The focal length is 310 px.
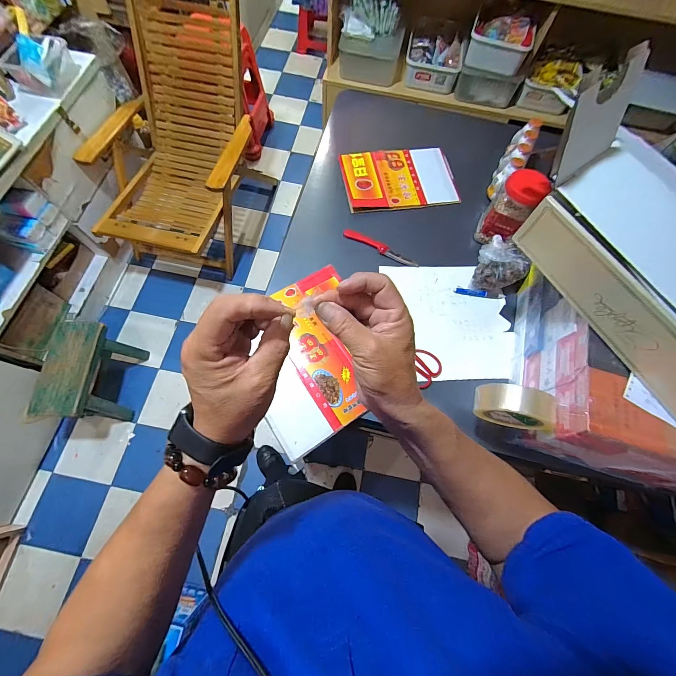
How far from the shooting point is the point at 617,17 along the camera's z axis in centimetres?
120.0

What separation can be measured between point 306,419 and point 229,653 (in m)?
0.401

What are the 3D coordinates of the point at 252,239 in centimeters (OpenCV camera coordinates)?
(-46.9, -54.0, 170.3)

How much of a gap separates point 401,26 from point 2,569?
2576mm

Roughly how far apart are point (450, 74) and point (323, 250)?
1151mm

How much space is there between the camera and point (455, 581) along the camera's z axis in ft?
0.863

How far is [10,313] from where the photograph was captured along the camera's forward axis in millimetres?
1124

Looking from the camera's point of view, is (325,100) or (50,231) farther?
(325,100)

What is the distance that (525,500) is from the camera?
30.5 cm

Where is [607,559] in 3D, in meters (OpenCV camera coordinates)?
(0.223, 0.184, 0.256)

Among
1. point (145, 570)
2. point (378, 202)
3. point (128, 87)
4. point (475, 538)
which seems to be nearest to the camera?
point (145, 570)

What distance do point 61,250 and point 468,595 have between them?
5.554ft

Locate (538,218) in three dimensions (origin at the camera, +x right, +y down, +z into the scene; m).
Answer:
(0.325, -0.194, 0.502)

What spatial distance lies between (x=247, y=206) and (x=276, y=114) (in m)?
0.771

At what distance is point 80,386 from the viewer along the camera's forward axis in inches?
43.29

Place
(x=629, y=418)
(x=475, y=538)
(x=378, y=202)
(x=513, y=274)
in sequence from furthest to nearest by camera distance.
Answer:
(x=378, y=202) > (x=513, y=274) > (x=629, y=418) > (x=475, y=538)

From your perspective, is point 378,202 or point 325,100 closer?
point 378,202

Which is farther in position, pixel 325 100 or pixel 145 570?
pixel 325 100

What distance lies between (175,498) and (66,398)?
1215mm

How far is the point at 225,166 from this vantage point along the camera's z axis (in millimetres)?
1202

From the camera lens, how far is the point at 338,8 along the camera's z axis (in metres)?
1.195

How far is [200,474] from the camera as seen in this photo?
233mm

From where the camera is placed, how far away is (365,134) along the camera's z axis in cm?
127.3
